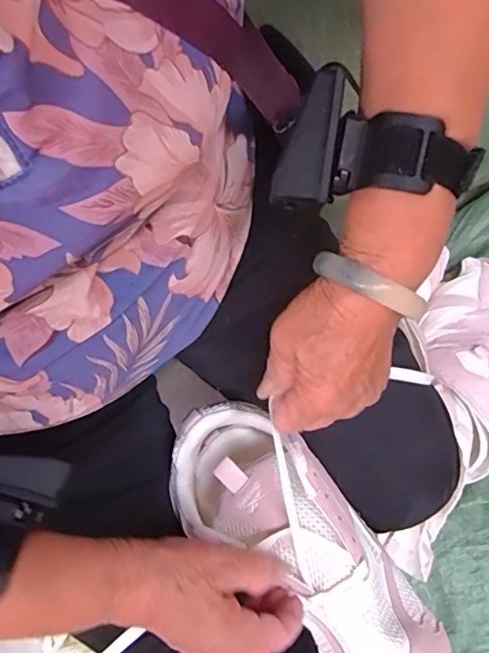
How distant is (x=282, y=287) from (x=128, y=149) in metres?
0.206

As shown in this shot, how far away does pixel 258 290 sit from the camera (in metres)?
0.402

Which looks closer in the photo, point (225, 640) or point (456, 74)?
point (456, 74)

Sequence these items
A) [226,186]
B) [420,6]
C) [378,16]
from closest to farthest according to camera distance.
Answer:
[420,6] < [378,16] < [226,186]

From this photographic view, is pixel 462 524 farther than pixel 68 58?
Yes

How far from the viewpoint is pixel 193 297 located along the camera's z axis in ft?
1.123

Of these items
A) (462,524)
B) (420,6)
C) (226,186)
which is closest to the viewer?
(420,6)

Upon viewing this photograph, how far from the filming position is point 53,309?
0.937ft

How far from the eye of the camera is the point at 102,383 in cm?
33.7

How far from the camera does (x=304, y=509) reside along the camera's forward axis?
1.145 ft

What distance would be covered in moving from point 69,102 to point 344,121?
0.141 meters

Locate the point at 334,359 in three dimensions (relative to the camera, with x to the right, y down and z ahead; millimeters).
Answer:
(48, 18, 280)

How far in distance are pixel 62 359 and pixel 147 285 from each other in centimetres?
6.3

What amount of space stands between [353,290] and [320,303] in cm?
2.0

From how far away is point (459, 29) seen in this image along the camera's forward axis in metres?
0.246

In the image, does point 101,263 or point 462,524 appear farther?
point 462,524

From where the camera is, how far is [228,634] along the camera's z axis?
282 millimetres

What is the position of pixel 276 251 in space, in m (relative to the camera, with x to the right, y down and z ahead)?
(0.024, -0.055, 0.395)

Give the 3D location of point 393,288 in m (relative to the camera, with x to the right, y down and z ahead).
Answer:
(0.076, -0.019, 0.268)

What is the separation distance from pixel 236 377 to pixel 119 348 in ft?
0.376

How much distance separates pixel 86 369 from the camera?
0.319 metres

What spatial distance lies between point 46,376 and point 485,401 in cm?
49.2

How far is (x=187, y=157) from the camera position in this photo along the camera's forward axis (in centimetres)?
23.8
